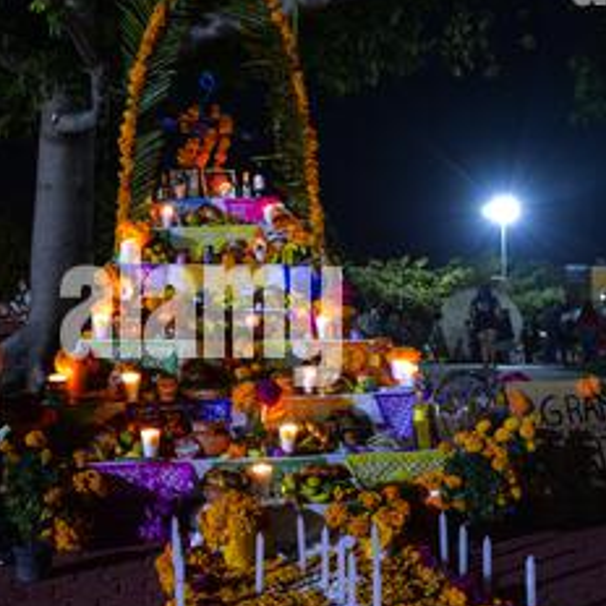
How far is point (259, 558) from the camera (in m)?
5.496
